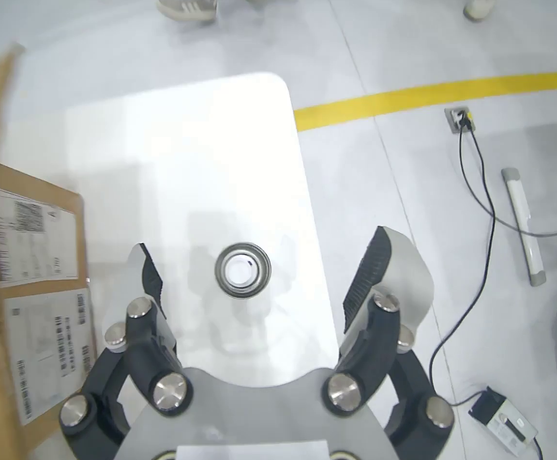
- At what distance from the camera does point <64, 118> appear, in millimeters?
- 272 millimeters
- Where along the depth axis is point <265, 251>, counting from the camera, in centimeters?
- 27.5 centimeters
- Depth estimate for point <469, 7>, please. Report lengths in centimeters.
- 114.1 centimeters
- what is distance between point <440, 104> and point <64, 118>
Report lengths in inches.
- 53.6 inches
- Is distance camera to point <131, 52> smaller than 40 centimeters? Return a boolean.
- False
